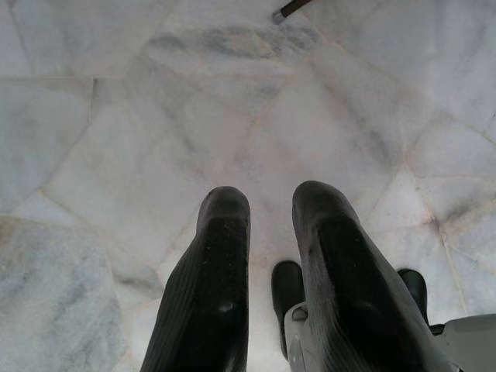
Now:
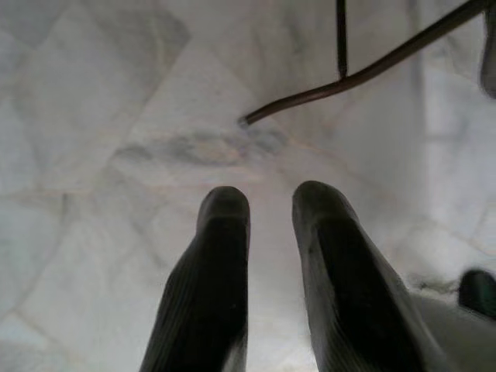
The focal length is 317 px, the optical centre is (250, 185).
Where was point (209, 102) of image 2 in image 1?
out of view
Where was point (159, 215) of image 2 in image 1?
[191, 101]
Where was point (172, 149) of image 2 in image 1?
[206, 41]
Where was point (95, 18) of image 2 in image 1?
out of view
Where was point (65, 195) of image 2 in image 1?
[96, 80]
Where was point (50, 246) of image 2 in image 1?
[78, 129]
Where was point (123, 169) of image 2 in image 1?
[156, 58]
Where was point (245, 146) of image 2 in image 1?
[277, 41]
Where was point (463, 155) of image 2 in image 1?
[479, 57]
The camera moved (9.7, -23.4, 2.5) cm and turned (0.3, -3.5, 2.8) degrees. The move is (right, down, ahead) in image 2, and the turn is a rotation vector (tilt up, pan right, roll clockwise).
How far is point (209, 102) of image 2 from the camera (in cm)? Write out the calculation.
In image 1: out of view, so can't triangulate
Depth by eye ≈ 68.0 cm
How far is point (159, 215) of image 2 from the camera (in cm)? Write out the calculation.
In image 1: (191, 101)
Lens distortion: small
Corrected for the turn = (191, 101) rotated by (-0.3, 3.5, -2.8) degrees = (207, 106)
Disparity in y = 106 - 215 = -109 px
Pixels from centre = 106 - 185 = -79 px
Depth = (focal length · move down - pixels from centre · move ahead) / disparity = (317 · (-23.4) - (-79) · 2.5) / (-109) = (-7417.8 - (-197.5)) / (-109) = -7220.3 / (-109) = 66.2 cm
